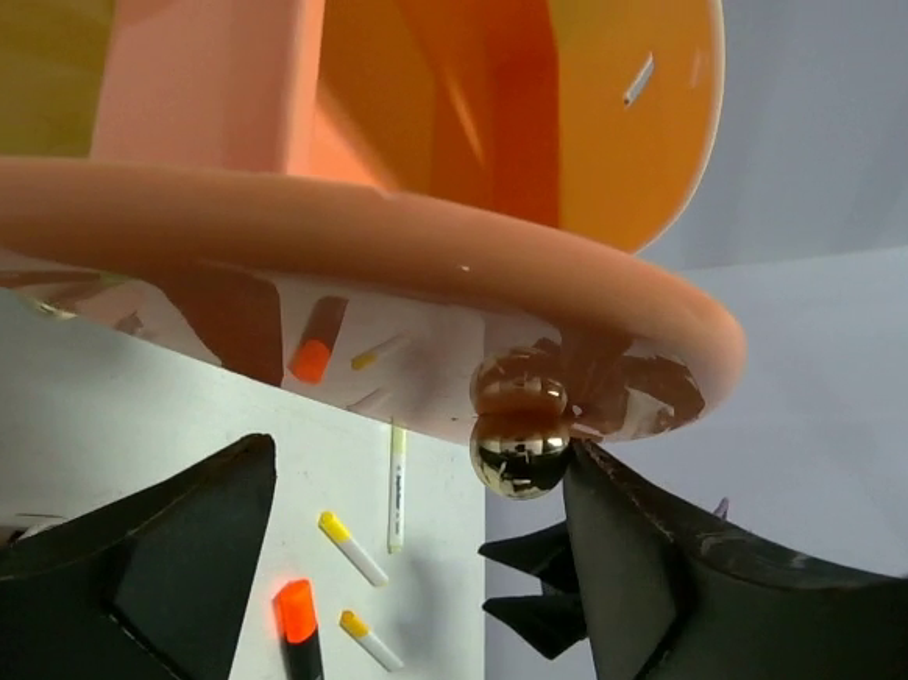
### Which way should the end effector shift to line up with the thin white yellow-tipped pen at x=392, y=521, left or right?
Left.

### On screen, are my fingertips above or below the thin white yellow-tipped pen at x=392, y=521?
Above.

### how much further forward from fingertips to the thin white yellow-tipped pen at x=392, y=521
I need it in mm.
181 millimetres.

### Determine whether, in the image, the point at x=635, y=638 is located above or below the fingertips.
Below.

